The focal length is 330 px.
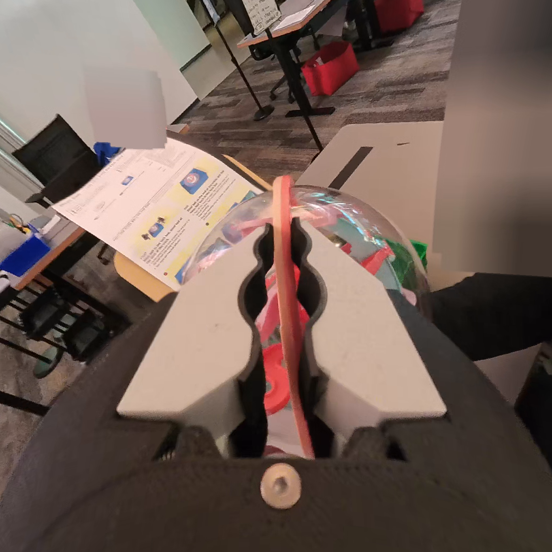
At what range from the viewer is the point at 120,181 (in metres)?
0.719

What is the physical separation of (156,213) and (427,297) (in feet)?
1.945

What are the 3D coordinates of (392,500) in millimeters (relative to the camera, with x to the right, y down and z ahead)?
(17, 32, 49)

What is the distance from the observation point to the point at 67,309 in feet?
6.473

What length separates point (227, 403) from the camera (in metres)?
0.070

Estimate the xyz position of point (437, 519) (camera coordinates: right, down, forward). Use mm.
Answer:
(23, 34, 47)

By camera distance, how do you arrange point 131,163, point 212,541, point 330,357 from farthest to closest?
point 131,163 → point 330,357 → point 212,541

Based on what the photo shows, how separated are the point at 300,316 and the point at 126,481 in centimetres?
9.7

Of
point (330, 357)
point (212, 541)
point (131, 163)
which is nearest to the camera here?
point (212, 541)

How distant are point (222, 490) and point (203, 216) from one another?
2.173ft

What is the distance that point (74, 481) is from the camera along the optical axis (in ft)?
0.183

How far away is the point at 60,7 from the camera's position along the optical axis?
355.3 cm

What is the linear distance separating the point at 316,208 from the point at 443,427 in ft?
0.463

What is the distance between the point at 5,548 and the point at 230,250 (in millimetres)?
82

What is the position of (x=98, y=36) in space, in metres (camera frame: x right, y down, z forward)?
(-2.135, -2.900, 3.851)

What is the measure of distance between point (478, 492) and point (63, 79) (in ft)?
16.605

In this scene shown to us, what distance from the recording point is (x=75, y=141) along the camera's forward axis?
2384 millimetres

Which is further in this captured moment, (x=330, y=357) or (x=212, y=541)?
(x=330, y=357)

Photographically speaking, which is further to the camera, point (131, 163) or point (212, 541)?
point (131, 163)

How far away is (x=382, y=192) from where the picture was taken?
0.848 meters

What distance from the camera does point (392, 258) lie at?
0.182 meters

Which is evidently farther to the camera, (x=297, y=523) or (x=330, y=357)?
(x=330, y=357)

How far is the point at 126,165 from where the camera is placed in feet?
2.439
